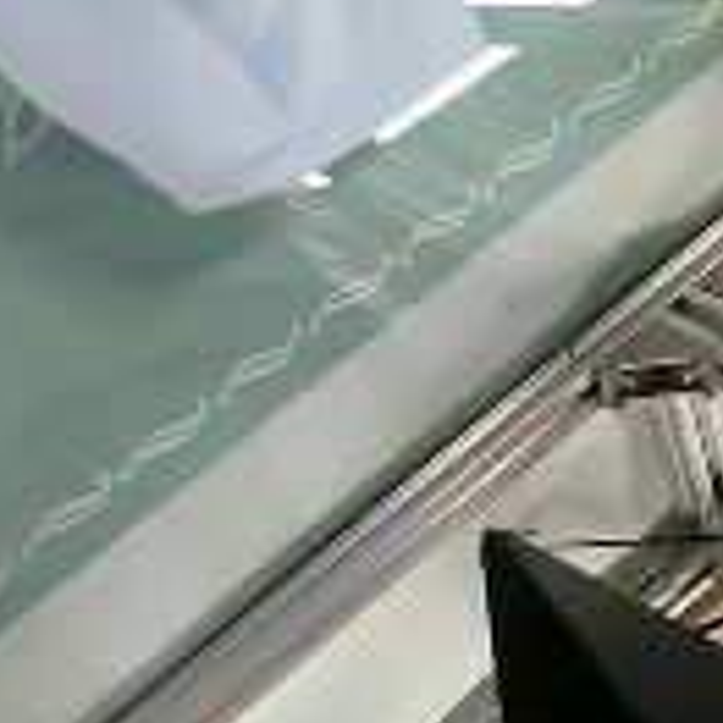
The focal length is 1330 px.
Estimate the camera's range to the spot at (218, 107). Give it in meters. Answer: 0.347 meters
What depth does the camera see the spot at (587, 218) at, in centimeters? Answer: 45.0 centimeters
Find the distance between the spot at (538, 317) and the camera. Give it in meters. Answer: 0.455 meters
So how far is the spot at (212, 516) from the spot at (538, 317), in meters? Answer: 0.133 meters
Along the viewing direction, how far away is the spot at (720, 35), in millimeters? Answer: 453 millimeters
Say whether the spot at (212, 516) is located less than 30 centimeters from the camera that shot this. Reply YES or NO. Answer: NO
